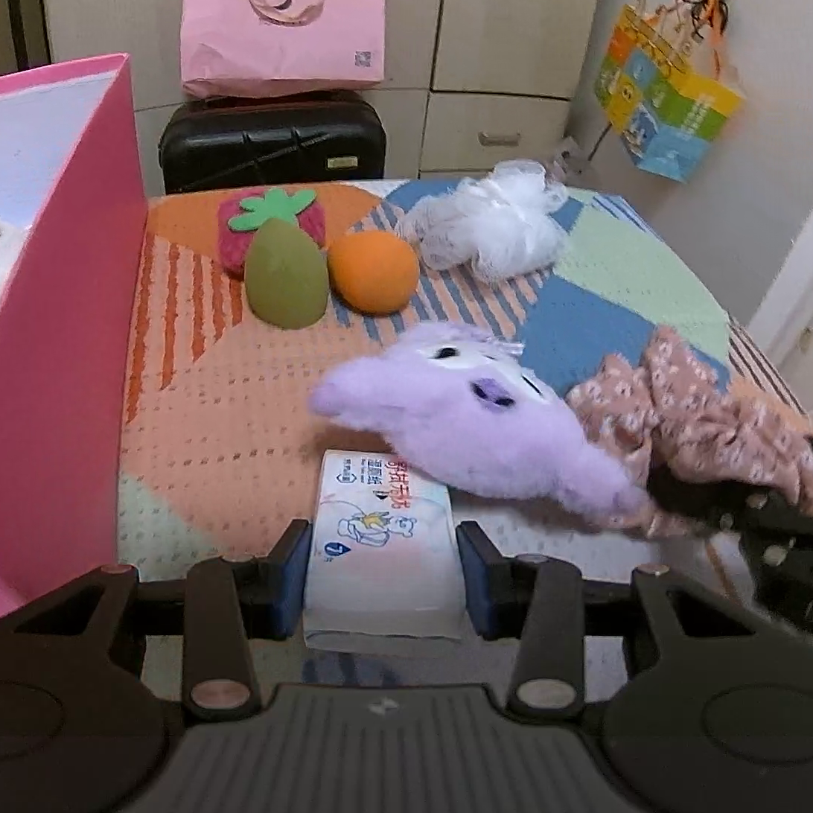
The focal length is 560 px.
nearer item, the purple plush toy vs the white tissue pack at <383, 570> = the white tissue pack
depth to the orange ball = 260 mm
